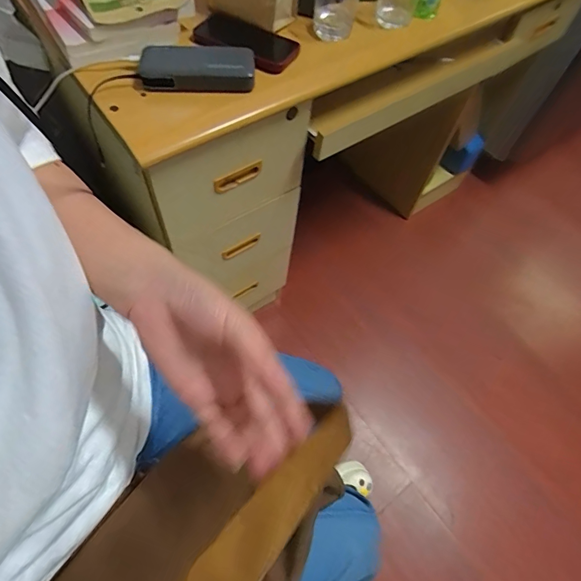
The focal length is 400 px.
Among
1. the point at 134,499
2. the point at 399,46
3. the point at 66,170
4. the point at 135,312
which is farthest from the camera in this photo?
the point at 399,46

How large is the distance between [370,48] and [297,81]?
0.568ft

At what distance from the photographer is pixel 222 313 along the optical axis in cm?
26.5

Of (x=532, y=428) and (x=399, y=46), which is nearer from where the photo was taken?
(x=399, y=46)

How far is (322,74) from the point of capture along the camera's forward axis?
25.81 inches

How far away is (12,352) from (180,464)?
8.74 inches

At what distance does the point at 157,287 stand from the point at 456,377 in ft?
3.877

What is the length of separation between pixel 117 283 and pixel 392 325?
1083 mm

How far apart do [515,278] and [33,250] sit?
1.500 meters

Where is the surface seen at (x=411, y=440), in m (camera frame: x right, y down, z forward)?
(0.338, 0.422, 1.115)

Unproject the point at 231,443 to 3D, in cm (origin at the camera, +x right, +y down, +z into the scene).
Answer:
(-4.2, 10.8, 28.1)

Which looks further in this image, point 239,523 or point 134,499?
point 134,499

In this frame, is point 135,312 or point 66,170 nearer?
point 135,312

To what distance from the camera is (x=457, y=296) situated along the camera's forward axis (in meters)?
1.337

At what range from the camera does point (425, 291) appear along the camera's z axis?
4.401ft

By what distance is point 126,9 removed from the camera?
587 millimetres

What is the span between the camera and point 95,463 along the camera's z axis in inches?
13.66

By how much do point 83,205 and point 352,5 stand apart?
657 millimetres

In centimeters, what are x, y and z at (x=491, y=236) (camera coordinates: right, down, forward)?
(72.5, -19.6, 143.4)

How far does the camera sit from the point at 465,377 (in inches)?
49.27

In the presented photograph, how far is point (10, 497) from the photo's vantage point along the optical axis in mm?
261

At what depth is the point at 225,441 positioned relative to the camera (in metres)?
0.282

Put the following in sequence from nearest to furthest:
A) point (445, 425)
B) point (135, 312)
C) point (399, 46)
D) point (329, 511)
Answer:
point (135, 312) → point (329, 511) → point (399, 46) → point (445, 425)
